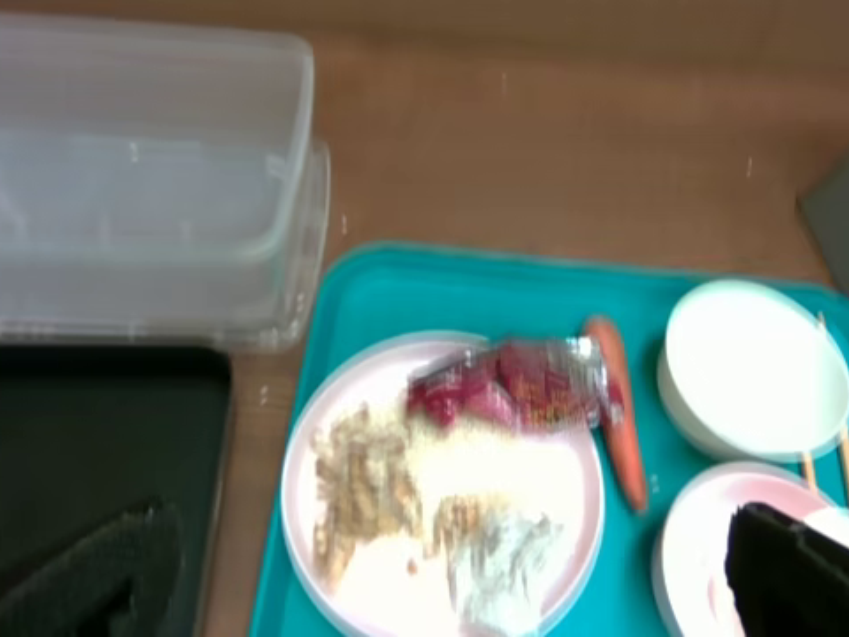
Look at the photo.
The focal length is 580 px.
> Distance between end-effector fingertips and the carrot? (in m) Leave out the unit.
0.284
> My fingers vs the teal tray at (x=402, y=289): how far apart, left to right? (in m) Leave out the unit. Use signs: + is right.
-0.040
> How much lateral travel brings the tool tip in line with the bowl at (x=756, y=379)? (in m) Leave out the unit. Positive means right.
+0.188
